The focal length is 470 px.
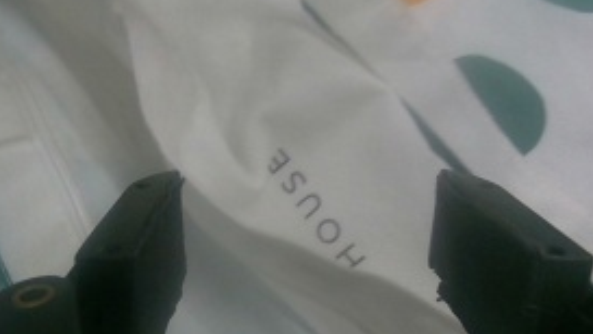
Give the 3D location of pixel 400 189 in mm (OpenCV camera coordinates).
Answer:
(35, 8, 162)

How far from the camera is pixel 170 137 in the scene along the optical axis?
170 millimetres

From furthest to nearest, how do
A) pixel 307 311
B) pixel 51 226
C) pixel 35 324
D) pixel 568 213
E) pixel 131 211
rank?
pixel 568 213, pixel 307 311, pixel 51 226, pixel 131 211, pixel 35 324

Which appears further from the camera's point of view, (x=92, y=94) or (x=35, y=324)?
(x=92, y=94)

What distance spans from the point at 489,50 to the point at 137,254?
194 millimetres

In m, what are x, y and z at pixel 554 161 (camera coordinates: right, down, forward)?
(0.103, -0.002, 0.196)

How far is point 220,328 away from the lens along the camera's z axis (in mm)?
155

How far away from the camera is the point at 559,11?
0.224 metres

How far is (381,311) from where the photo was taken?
0.159 metres

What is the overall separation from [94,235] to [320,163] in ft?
0.359

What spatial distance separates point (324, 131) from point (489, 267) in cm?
9.7

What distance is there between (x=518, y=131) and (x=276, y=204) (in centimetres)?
10.6

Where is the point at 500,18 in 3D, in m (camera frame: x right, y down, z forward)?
(0.093, -0.068, 0.224)

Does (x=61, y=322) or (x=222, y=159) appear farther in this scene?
(x=222, y=159)

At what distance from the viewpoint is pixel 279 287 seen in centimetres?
16.5

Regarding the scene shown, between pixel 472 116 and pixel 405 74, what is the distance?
32 millimetres

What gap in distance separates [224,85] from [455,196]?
0.112m

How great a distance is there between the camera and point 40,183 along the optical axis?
14.5cm

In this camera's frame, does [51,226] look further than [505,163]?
No

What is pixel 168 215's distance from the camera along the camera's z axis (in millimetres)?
85

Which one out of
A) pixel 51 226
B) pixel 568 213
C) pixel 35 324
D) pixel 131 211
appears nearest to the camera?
pixel 35 324

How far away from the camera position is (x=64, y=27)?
18.8cm

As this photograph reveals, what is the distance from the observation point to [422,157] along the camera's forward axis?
161 millimetres
